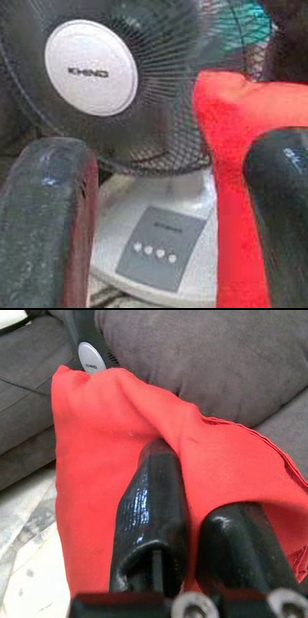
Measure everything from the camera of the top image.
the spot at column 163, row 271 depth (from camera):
74.8 cm.
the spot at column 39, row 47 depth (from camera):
55.3 cm.
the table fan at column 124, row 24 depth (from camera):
49.5 cm.
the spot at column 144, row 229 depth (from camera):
80.1 cm.
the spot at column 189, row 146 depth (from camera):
55.8 cm.
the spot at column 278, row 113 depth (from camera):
29.4 cm.
